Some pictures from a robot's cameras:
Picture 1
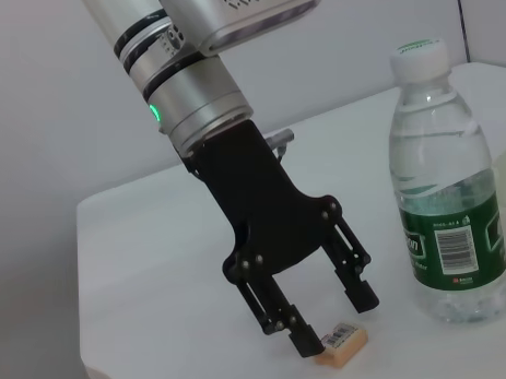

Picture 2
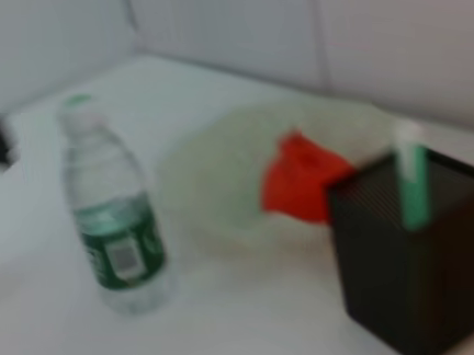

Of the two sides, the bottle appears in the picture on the left.
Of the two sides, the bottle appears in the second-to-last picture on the right.
